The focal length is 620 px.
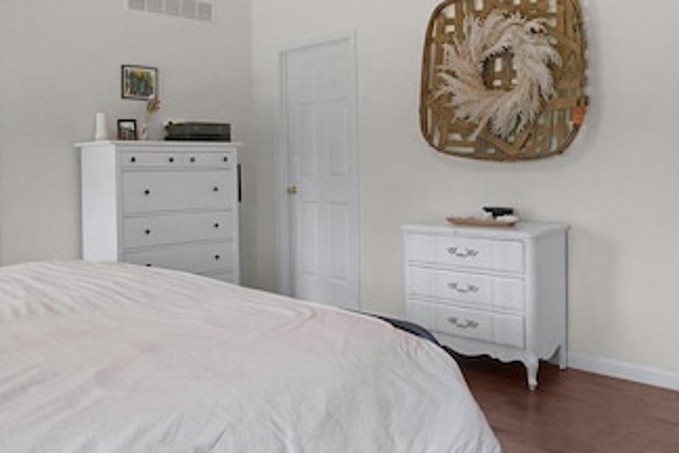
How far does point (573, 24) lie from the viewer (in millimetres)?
3167

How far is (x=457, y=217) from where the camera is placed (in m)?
3.56

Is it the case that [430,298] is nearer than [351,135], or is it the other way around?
[430,298]

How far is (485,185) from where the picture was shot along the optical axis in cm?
364

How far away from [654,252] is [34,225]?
3450mm

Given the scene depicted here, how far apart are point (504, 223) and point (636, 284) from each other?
27.0 inches

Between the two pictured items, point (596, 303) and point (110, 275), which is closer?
point (110, 275)

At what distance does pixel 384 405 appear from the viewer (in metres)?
1.40

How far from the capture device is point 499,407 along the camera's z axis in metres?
2.85

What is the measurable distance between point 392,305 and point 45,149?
2458 millimetres

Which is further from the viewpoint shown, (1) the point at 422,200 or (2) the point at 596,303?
(1) the point at 422,200

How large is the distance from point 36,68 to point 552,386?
3428 mm

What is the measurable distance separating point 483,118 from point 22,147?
108 inches

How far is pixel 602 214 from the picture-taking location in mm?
3241

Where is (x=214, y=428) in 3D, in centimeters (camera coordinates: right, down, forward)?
(-22, 35, 111)

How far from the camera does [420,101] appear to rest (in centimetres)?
382

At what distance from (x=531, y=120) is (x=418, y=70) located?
85 cm

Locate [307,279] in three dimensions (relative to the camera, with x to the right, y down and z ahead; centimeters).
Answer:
(-26, 39, 474)

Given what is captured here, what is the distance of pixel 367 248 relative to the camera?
4.27 metres

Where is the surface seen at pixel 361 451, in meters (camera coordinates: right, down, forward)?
(0.04, 0.45, 1.32)

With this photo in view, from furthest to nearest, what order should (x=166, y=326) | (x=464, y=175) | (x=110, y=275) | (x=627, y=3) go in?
(x=464, y=175), (x=627, y=3), (x=110, y=275), (x=166, y=326)

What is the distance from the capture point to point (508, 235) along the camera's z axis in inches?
120

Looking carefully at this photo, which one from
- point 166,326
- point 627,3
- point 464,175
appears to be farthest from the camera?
point 464,175
